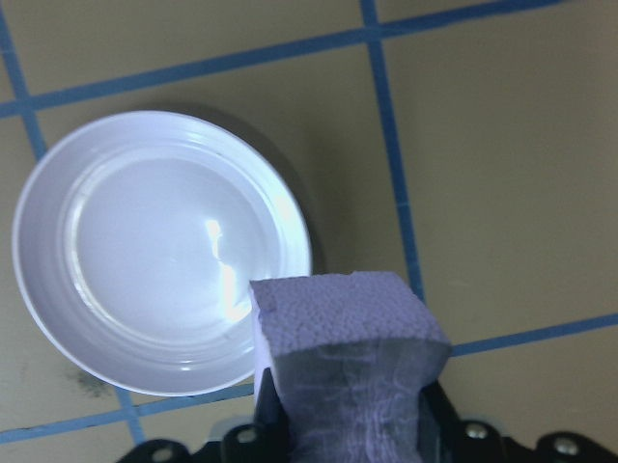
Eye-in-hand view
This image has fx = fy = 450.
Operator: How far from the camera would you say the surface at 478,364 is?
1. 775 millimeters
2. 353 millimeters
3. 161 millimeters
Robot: 2
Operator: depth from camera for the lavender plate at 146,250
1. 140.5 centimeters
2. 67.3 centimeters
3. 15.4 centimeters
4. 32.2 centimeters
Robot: 4
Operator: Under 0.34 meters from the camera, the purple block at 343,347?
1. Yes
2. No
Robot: 1
